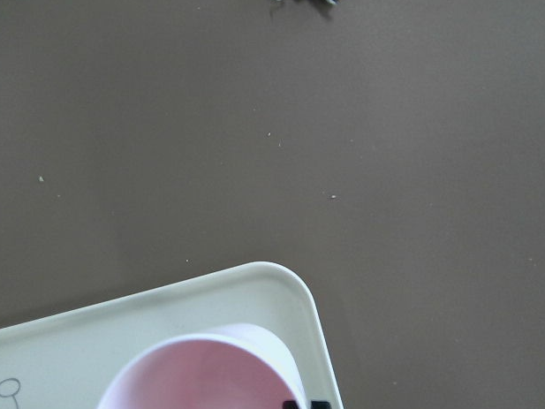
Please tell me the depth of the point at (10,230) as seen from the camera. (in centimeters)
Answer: 30.1 centimetres
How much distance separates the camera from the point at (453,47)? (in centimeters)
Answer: 26.7 centimetres
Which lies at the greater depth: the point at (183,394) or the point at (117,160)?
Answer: the point at (117,160)
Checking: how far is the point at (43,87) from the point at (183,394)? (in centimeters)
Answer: 24.4 centimetres
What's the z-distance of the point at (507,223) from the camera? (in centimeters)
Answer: 25.4 centimetres
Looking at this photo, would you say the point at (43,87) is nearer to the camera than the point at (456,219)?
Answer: no
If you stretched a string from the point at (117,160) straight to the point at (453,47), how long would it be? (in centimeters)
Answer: 24.3 centimetres
